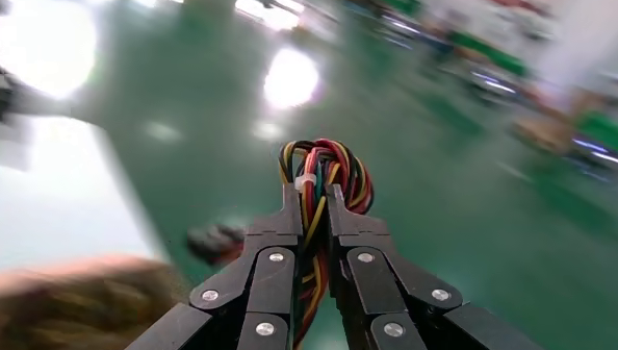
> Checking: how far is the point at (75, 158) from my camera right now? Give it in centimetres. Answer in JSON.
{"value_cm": 107}
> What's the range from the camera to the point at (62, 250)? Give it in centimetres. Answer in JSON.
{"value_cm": 85}
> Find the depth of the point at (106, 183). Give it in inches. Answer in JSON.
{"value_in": 41}
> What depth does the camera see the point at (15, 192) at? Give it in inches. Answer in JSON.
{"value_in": 36}
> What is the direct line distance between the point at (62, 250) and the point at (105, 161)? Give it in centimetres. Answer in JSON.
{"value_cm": 31}
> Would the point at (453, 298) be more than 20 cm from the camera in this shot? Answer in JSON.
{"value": false}
